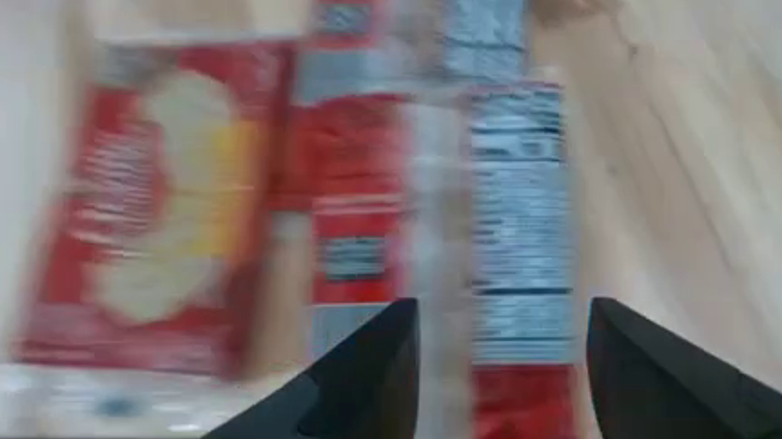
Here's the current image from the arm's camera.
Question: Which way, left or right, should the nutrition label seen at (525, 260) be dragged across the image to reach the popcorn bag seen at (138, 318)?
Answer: Left

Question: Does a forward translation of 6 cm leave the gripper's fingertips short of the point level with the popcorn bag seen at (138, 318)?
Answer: Yep

